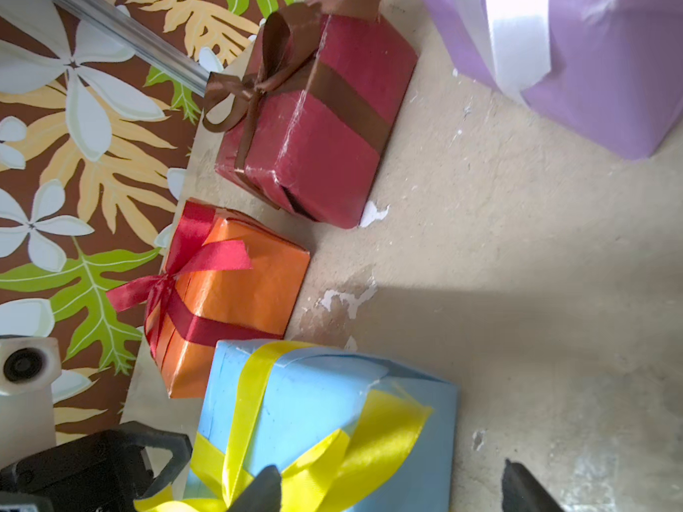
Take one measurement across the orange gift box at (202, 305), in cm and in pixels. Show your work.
Actual span: about 14.0 cm
Opposite edges: (155, 360), (268, 229)
Apparent span = sqrt((268 - 155)^2 + (360 - 229)^2) = 173 px
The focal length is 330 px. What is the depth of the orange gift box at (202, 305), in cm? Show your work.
Depth = focal length * actual span / apparent span = 330 * 14.0 / 173 = 26.7 cm
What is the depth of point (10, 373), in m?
0.207
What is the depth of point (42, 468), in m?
0.210
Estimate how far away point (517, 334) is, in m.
0.170
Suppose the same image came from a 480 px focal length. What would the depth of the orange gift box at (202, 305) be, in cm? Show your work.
Depth = focal length * actual span / apparent span = 480 * 14.0 / 173 = 38.8 cm
